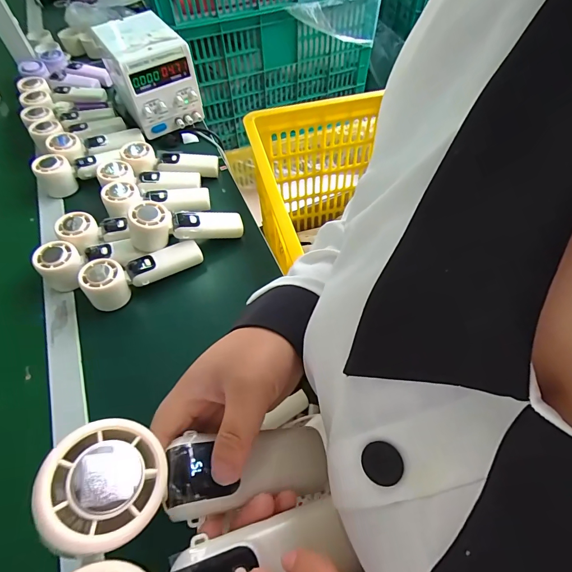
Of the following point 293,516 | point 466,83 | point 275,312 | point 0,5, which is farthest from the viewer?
point 0,5

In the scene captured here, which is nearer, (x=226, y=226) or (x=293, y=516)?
(x=293, y=516)

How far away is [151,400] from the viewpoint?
48.0cm

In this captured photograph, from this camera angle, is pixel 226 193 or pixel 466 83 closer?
pixel 466 83

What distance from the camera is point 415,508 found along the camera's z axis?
0.493ft

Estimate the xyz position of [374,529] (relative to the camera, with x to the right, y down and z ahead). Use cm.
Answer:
(4.0, 11.0, 15.9)

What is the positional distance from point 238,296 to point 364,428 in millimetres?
429

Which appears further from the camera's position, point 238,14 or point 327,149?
point 238,14

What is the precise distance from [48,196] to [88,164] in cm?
9.5

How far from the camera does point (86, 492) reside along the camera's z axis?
0.522ft

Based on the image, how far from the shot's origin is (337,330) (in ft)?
0.60

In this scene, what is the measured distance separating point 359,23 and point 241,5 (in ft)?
1.19

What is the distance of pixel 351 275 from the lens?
19.4 centimetres

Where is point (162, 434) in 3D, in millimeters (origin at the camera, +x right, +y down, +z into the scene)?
(-75, 90, 214)

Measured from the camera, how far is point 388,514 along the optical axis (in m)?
0.16

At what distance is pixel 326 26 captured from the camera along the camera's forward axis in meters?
1.01

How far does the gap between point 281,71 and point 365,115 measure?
1.739 feet

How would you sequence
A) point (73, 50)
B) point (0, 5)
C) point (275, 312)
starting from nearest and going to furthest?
1. point (275, 312)
2. point (0, 5)
3. point (73, 50)

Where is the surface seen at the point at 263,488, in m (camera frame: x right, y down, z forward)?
(-0.013, 0.119, 0.209)

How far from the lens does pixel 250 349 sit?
8.48 inches

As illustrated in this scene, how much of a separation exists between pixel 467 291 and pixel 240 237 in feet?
1.54

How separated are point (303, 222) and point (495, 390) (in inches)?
33.22

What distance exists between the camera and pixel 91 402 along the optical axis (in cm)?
44.8
